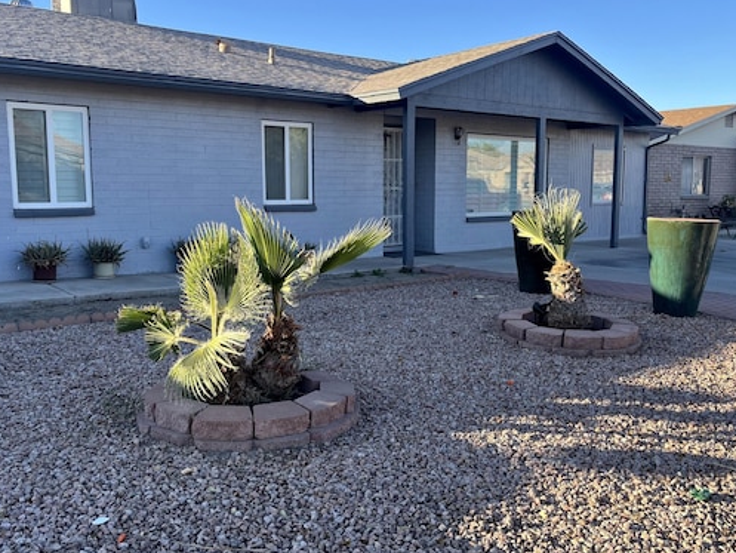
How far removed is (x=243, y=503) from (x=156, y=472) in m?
0.58

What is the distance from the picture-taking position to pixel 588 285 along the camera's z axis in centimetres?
936

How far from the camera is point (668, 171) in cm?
1972

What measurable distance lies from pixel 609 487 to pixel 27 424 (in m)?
3.31

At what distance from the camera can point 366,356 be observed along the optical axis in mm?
5747

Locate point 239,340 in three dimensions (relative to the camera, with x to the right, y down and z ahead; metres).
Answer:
(-0.65, 0.32, 3.37)

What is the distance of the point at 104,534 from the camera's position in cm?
277

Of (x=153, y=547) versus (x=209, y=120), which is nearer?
(x=153, y=547)

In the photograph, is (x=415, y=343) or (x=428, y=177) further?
(x=428, y=177)

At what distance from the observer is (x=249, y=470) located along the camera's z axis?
3.41 meters

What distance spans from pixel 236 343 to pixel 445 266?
26.4ft

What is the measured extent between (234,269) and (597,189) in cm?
1440

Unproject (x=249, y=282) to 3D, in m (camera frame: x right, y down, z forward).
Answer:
(-0.66, 0.03, 3.71)

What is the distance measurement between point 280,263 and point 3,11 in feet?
31.3

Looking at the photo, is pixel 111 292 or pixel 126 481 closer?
pixel 126 481

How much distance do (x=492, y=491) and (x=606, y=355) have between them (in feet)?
9.57

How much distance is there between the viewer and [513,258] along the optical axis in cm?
1253

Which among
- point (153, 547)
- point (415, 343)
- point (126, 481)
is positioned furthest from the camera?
point (415, 343)

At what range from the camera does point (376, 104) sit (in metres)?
10.9

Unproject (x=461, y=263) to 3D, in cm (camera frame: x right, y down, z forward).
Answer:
(162, -23, 1179)

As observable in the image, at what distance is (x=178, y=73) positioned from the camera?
948cm

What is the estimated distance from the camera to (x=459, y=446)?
12.4ft

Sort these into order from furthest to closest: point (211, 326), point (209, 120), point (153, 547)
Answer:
point (209, 120) → point (211, 326) → point (153, 547)
